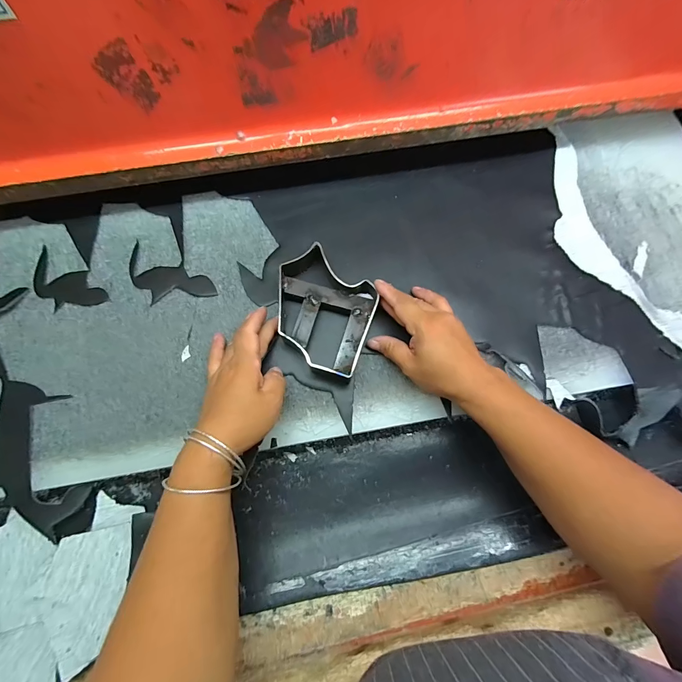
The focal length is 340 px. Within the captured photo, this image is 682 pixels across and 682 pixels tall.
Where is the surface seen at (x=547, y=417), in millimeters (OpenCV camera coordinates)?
(191, 71, 317)

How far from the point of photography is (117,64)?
0.295 meters

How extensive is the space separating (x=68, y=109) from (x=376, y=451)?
1.512 ft

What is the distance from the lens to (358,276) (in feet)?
1.372

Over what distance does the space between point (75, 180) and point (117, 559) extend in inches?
15.97

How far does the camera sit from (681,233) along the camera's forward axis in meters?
0.442

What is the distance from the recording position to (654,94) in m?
0.416

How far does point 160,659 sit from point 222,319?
29.1cm

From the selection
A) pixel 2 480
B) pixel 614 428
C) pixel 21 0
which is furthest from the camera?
pixel 614 428

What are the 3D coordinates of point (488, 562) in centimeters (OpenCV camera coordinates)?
(14.4, 21.8, 33.3)

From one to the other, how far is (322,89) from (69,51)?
0.219 m

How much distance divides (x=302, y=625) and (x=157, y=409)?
25.7 centimetres

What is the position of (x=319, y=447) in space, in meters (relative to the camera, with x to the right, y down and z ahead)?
(-0.025, 0.121, 0.386)

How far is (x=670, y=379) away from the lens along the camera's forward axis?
0.390m

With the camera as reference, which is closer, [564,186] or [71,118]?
[71,118]

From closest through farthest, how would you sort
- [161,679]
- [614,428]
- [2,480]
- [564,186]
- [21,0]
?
[161,679], [21,0], [2,480], [614,428], [564,186]

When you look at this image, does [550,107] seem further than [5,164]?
Yes

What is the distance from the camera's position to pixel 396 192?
1.449 ft

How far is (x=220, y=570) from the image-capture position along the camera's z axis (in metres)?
0.265

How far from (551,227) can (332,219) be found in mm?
281

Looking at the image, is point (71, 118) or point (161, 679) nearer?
point (161, 679)

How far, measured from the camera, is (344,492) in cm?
37.3

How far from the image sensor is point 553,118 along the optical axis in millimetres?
414
